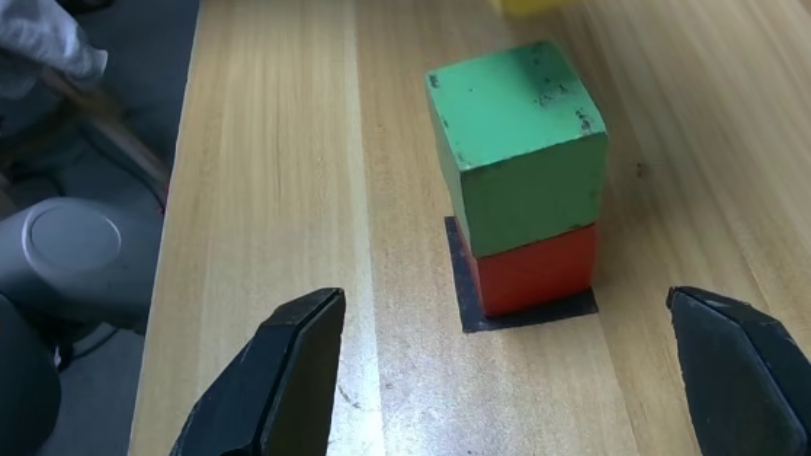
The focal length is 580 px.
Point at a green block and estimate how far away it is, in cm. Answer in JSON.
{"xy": [521, 132], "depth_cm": 14.7}
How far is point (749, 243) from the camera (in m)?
0.21
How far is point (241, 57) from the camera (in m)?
0.30
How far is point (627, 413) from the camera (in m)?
0.18
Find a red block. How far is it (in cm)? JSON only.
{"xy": [539, 272], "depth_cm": 19.0}
